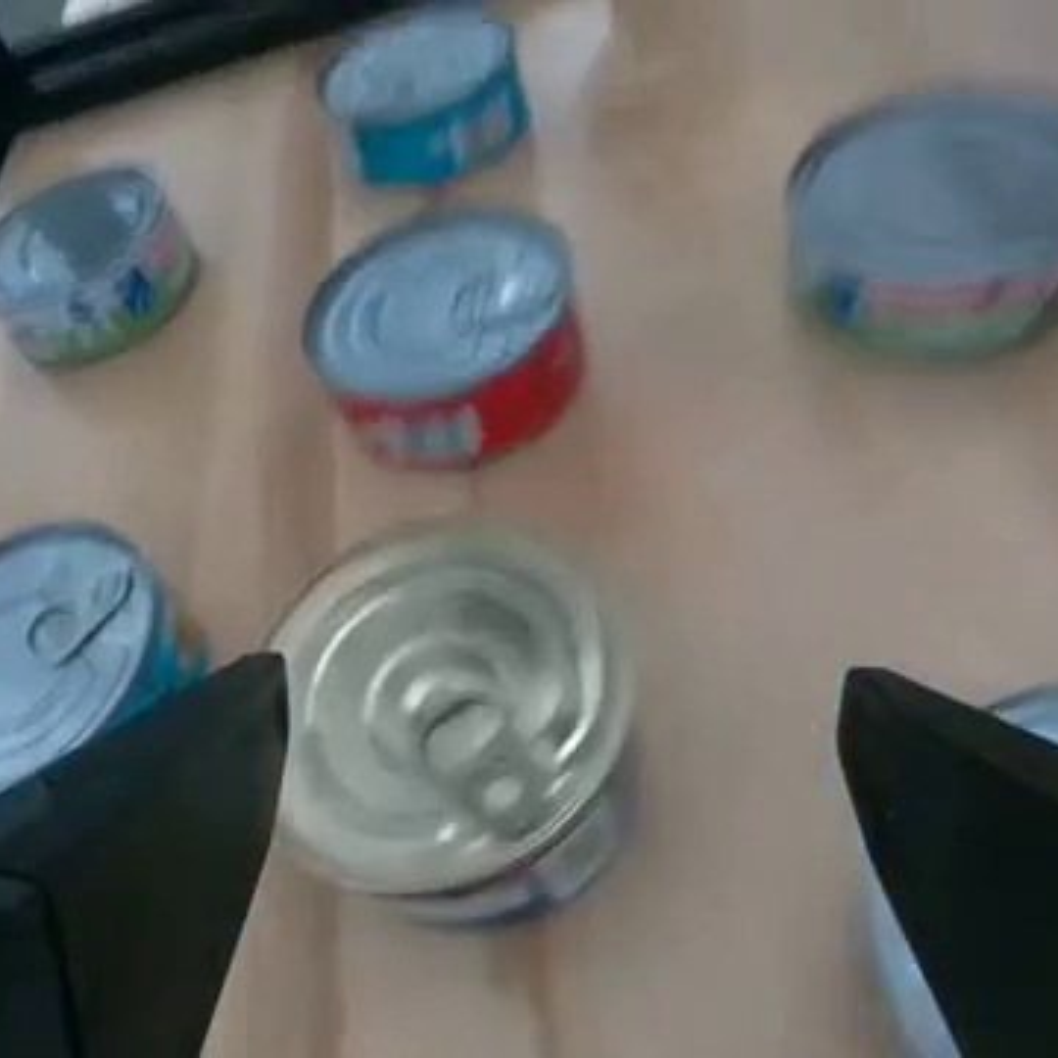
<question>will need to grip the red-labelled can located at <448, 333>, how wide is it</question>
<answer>about 7.8 cm</answer>
